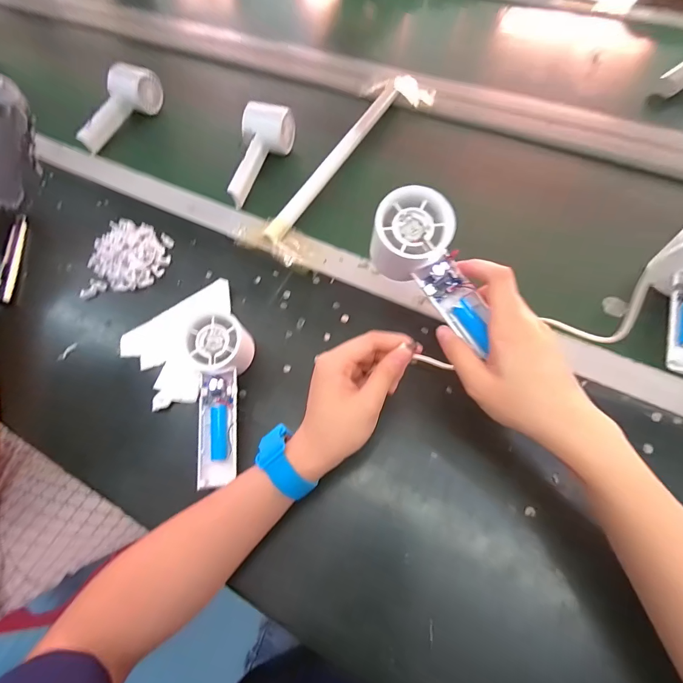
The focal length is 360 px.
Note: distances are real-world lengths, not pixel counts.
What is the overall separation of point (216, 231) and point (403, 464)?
0.353 meters

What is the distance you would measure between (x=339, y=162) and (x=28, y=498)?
62.2 centimetres

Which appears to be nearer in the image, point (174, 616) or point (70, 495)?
point (174, 616)

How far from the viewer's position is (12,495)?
0.492 metres

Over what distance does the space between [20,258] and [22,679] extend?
45.2cm

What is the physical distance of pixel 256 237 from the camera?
45.0 centimetres

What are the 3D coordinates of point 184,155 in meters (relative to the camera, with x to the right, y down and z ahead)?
(-0.321, -0.380, 0.740)

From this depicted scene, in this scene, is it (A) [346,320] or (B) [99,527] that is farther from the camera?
(B) [99,527]

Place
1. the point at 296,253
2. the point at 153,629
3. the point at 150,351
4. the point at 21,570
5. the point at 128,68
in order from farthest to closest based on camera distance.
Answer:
the point at 128,68, the point at 21,570, the point at 296,253, the point at 150,351, the point at 153,629

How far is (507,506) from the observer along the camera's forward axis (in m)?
0.307

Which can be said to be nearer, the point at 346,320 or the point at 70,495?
the point at 346,320

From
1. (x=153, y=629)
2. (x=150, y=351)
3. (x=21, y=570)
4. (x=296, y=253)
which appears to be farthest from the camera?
(x=21, y=570)

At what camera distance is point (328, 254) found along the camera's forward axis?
0.430 m

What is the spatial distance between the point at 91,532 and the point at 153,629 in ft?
1.056

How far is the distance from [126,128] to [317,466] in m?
0.659

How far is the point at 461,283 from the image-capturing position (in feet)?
0.933

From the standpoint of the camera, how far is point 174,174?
0.739 meters

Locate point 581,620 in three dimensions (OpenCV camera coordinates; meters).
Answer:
(0.177, 0.206, 0.268)

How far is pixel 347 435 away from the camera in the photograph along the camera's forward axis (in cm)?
27.1

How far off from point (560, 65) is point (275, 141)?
51.2cm

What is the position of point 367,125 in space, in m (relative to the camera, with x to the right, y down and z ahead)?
(0.038, -0.309, 0.518)

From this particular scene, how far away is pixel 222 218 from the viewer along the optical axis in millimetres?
473

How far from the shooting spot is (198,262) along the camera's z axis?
0.441m
